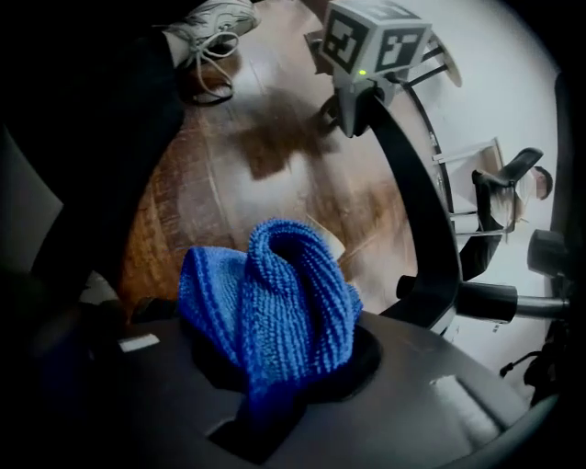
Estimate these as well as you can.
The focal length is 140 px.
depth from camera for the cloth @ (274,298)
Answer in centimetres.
7.0 centimetres.
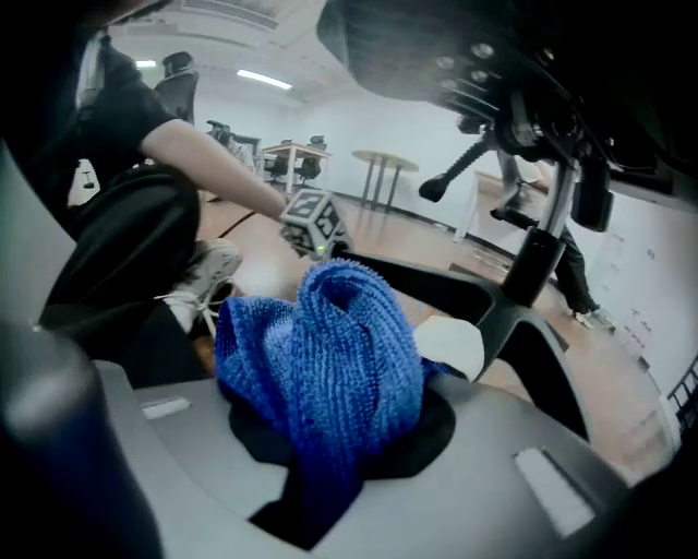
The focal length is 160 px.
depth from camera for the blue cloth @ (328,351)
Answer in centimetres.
6.2 centimetres.
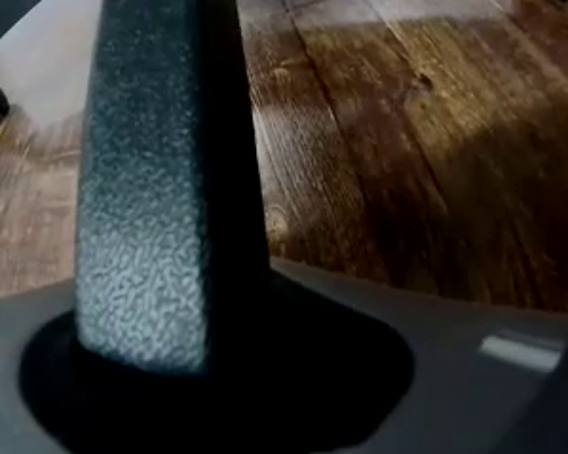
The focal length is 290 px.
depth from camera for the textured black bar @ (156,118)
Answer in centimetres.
5.8 centimetres.
